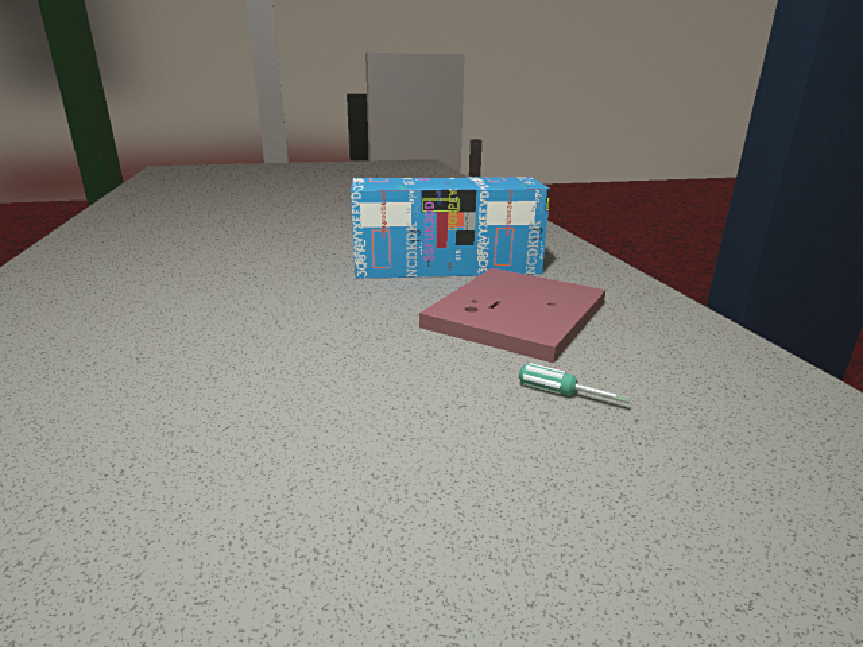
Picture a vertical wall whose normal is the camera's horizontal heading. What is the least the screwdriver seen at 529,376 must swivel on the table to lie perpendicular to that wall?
61°
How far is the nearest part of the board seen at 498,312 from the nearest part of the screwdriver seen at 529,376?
3 centimetres
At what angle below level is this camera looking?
24°
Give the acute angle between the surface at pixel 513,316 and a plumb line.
90°
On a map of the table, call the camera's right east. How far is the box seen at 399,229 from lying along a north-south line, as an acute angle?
84°
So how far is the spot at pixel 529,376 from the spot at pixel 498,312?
12 centimetres
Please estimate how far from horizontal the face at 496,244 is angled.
90°
